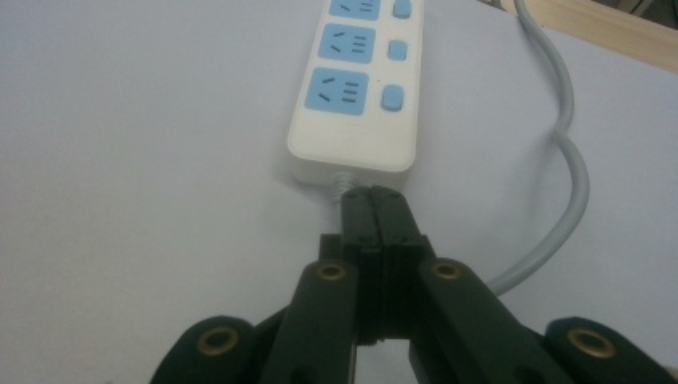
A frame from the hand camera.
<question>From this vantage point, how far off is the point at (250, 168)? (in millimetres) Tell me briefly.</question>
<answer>214 millimetres or so.</answer>
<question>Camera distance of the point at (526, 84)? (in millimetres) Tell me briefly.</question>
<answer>It's about 255 millimetres away.</answer>
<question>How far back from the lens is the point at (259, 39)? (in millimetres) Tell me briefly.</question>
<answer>Maybe 267 millimetres.</answer>
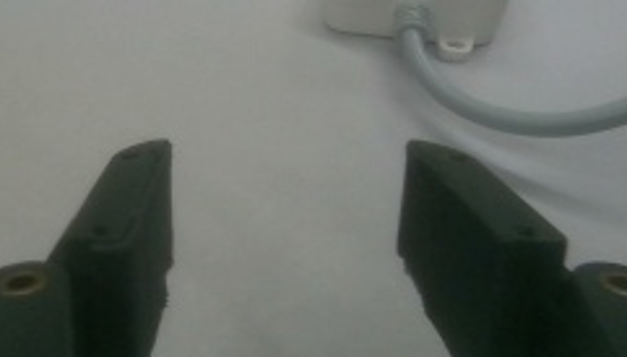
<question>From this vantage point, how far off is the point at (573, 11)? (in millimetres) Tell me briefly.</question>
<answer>252 millimetres or so.</answer>
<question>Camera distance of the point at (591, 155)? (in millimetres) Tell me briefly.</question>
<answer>It's about 198 millimetres away.</answer>
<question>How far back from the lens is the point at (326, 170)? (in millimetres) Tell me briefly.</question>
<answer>Maybe 186 millimetres.</answer>
